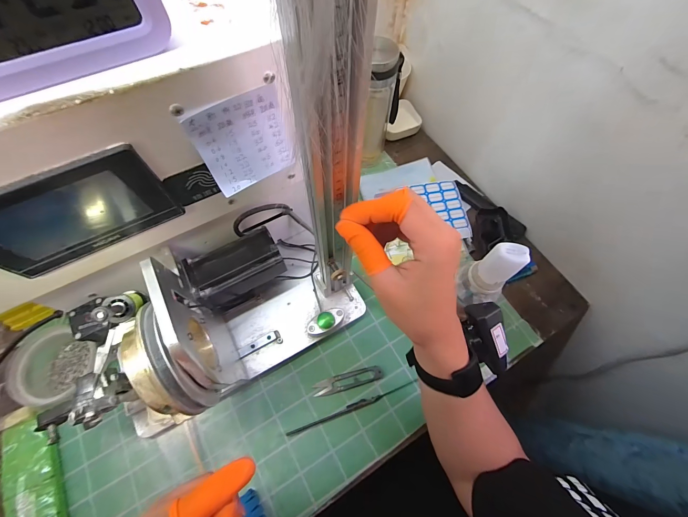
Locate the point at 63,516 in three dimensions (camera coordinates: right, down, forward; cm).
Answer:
(-34.3, 31.5, 36.3)

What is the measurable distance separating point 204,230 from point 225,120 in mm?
203

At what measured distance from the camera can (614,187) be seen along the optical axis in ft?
1.251

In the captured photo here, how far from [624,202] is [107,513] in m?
0.751

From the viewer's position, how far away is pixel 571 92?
37.5 centimetres

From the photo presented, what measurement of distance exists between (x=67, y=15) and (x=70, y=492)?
1.704 ft

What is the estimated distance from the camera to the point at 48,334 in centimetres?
40.9

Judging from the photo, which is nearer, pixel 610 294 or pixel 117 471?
pixel 117 471

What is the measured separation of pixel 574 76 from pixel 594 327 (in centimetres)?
37.4

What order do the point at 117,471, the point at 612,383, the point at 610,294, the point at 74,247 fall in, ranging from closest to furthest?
the point at 74,247, the point at 117,471, the point at 610,294, the point at 612,383

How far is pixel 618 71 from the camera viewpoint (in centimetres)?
32.1

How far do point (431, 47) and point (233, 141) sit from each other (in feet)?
1.508

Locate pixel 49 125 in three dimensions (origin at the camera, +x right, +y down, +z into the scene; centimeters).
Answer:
(-17.3, -7.8, 17.3)

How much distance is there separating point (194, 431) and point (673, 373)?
25.90 inches

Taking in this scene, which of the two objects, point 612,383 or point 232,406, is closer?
point 232,406

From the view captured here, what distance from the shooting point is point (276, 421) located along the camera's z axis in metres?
0.408

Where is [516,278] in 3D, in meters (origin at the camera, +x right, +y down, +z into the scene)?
(0.282, 0.033, 0.487)

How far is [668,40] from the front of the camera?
0.286 metres

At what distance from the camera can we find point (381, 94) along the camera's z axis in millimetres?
463

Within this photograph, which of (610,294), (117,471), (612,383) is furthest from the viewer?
(612,383)

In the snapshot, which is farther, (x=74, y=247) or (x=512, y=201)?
(x=512, y=201)

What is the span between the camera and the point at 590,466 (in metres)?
0.459

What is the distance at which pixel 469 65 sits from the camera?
0.483 metres
